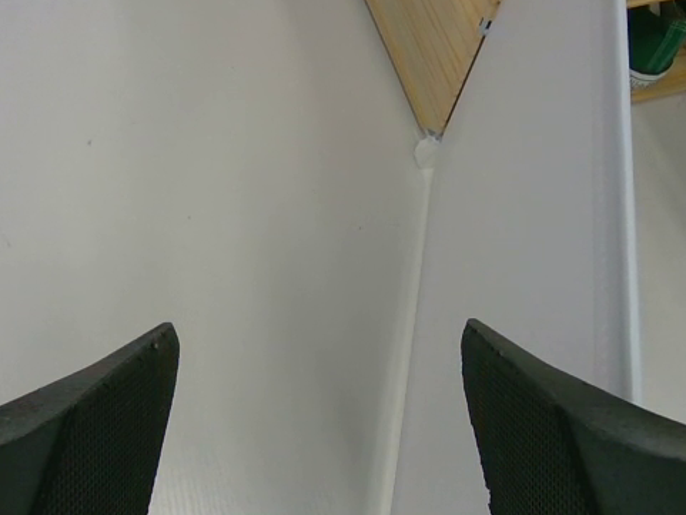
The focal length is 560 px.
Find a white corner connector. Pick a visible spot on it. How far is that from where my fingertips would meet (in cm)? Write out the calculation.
Where the fingertips would meet: pixel (315, 333), depth ≈ 14.9 cm
White corner connector: pixel (425, 150), depth ≈ 50.6 cm
Ahead = object depth - fingertip depth = 50.6 - 14.9 = 35.7 cm
Right of the fingertips ≈ 9.6 cm
Down from the fingertips ≈ -12.1 cm
Total distance = √(ahead² + right² + down²) = √(35.7² + 9.6² + (-12.1)²) = 38.9 cm
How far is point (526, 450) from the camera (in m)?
0.099
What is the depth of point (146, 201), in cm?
49.0
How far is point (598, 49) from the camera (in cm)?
20.6
